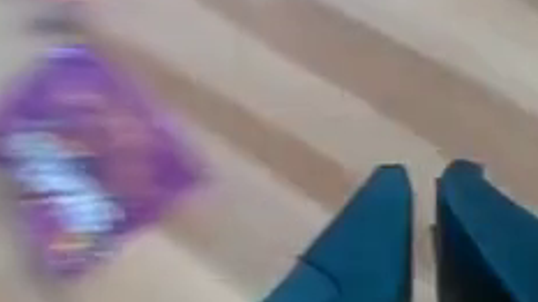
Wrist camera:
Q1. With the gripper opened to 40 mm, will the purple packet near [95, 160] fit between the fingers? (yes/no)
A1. No

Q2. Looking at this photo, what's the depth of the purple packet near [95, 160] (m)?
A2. 0.309 m or so.

